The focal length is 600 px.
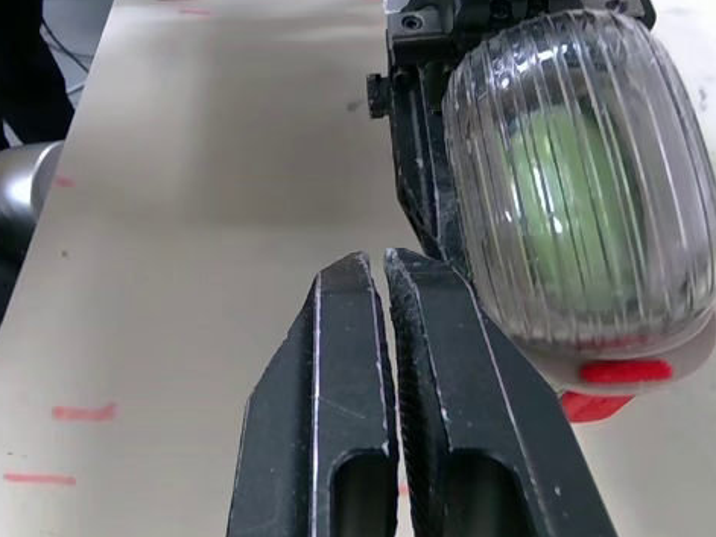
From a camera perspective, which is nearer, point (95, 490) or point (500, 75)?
point (500, 75)

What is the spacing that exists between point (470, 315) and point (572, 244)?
0.037 m

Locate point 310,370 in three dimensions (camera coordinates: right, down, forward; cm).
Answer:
(-0.6, 1.2, 6.8)

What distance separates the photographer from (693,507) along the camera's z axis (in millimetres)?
171

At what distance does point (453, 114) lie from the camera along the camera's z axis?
123mm

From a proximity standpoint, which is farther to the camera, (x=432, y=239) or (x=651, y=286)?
(x=432, y=239)

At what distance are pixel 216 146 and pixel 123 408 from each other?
0.354ft

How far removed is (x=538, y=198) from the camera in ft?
0.348

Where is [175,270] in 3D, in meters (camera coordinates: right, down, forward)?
(-0.065, 0.000, 0.208)

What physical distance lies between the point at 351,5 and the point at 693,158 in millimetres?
212

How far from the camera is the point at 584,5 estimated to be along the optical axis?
151 millimetres

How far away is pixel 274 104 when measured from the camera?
246mm

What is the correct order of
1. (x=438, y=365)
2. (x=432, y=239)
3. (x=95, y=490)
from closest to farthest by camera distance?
(x=438, y=365), (x=432, y=239), (x=95, y=490)

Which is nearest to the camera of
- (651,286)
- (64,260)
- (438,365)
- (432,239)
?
(438,365)

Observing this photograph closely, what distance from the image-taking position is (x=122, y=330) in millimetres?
197

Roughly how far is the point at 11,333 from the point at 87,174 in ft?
0.229

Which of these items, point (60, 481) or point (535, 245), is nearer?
point (535, 245)

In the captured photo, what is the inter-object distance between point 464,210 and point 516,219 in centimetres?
1.4

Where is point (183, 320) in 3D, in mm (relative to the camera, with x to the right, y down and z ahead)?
(-60, 17, 199)

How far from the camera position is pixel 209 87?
0.826 feet

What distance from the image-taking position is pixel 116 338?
196 mm

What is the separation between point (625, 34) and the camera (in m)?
0.111

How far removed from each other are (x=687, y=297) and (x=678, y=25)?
0.732 ft
